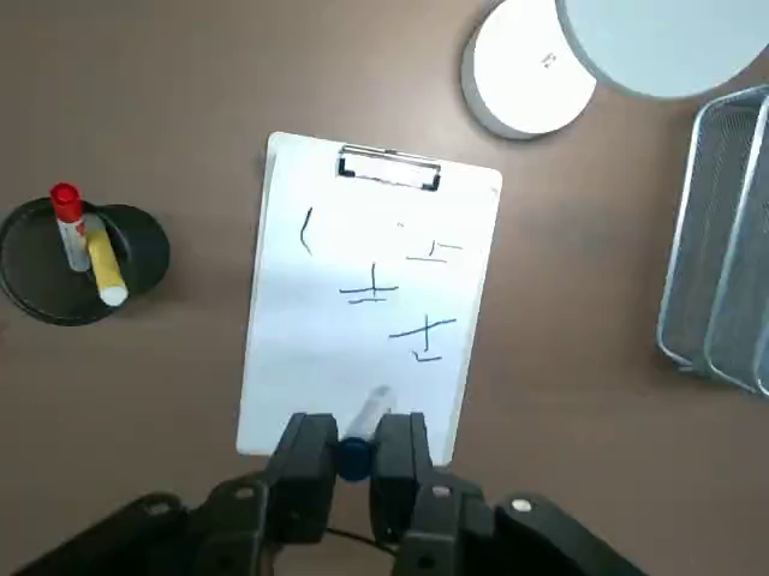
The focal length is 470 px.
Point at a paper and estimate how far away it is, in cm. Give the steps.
Pixel: (369, 273)
Endpoints: (253, 296), (475, 323)
Size in pixels = sqrt((475 - 253)^2 + (323 - 296)^2) = 224 px
Real size ≈ 21.8 cm
Distance = focal length * real size / size in pixels = 470 * 21.8 / 224 = 45.7 cm
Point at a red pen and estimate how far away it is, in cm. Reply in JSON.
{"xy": [65, 197], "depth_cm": 28.3}
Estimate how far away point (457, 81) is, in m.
0.428
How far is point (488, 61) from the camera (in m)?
0.396
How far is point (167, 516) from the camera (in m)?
0.091
